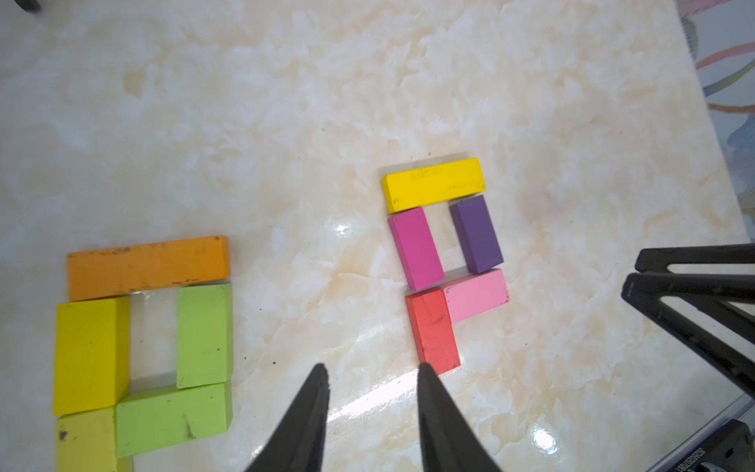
What's the grasp width for the short red block in centimeters? Answer in JSON.

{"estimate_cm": 3.2}

Before I do anything, I need to know how wide the pink bar at x=420, y=261 is. I need it in centimeters. Answer in JSON.

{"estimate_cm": 3.1}

Could you tell me the width of the purple bar at x=470, y=215 in centimeters? Answer in JSON.

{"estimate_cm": 3.2}

wondering how long the pink bar at x=420, y=261 is
I need it in centimeters. Answer in JSON.

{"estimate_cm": 6.1}

